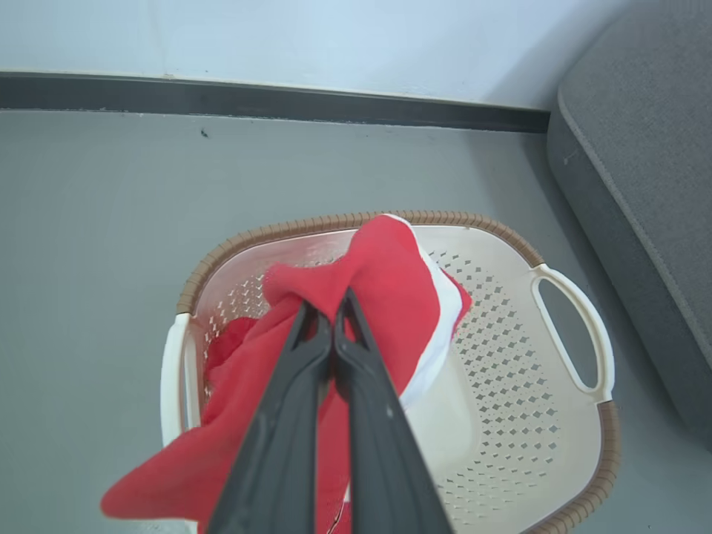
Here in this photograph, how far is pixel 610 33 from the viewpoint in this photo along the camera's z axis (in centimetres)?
46.9

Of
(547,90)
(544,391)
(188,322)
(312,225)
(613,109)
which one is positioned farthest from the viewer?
(547,90)

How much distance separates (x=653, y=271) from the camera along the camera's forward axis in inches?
16.87

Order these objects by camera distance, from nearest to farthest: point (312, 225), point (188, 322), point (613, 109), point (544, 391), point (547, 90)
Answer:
point (188, 322) < point (312, 225) < point (544, 391) < point (613, 109) < point (547, 90)

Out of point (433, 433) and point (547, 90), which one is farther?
point (547, 90)

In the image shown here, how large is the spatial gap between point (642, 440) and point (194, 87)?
71.3 centimetres

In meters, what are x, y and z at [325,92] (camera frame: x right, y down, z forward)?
(-0.041, -0.239, 0.501)

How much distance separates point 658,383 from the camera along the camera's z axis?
1.620 ft

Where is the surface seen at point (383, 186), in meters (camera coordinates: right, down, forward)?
(0.040, -0.110, 0.510)

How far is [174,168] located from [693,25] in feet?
1.916

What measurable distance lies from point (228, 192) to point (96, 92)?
199 mm

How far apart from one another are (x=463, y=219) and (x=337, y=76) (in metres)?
0.295

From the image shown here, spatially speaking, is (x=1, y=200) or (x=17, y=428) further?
(x=1, y=200)

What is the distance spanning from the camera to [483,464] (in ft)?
1.104

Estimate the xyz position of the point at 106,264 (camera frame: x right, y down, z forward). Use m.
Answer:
(-0.257, -0.003, 0.352)

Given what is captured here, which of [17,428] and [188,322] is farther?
[17,428]

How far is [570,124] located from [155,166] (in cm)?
54.7

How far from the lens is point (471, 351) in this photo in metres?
0.391

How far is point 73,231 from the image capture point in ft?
1.170

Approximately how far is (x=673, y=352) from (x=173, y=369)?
1.709 feet

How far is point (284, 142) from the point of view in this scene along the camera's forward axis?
0.495m

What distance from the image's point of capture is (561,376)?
0.308 meters

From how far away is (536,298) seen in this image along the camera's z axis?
1.064ft
